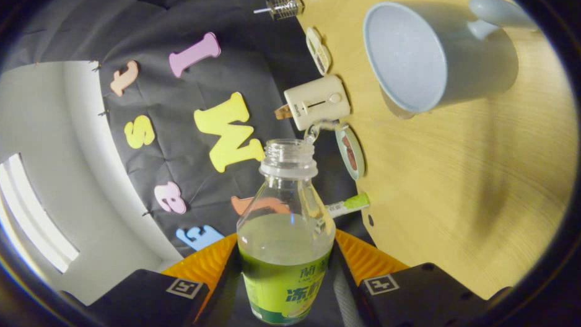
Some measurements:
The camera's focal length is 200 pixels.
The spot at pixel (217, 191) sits 100.5 cm from the camera.
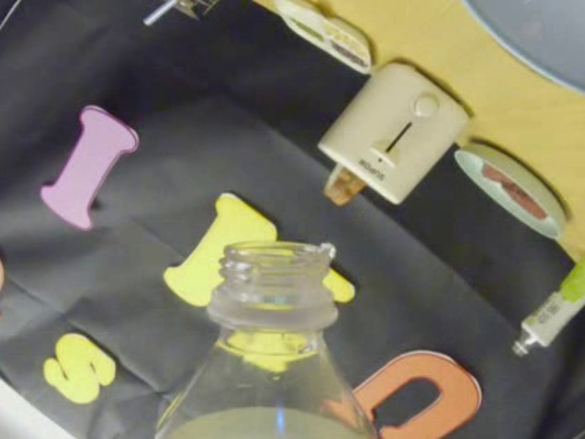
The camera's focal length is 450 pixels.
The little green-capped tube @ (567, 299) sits 57.8 cm from the camera.
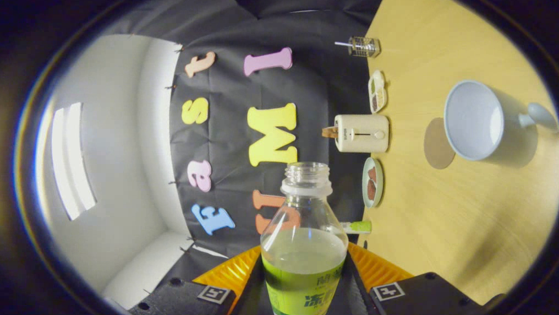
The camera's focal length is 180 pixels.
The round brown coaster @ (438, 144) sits 23.7 cm from the camera.
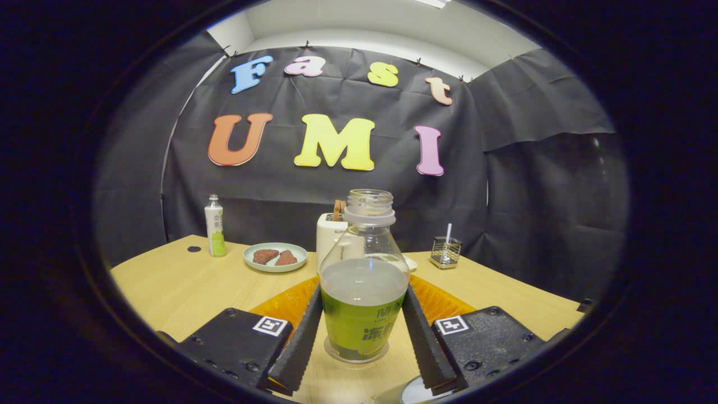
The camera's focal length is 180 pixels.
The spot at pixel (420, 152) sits 79.8 cm from the camera.
